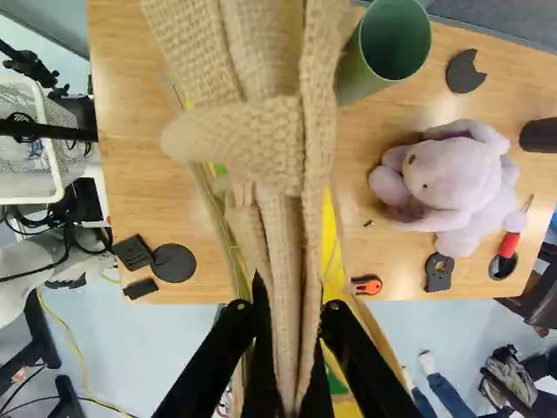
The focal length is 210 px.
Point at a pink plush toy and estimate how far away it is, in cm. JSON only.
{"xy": [446, 185], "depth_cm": 29.4}
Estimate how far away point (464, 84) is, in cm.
39.7
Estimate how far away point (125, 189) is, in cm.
39.0
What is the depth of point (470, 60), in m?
0.384
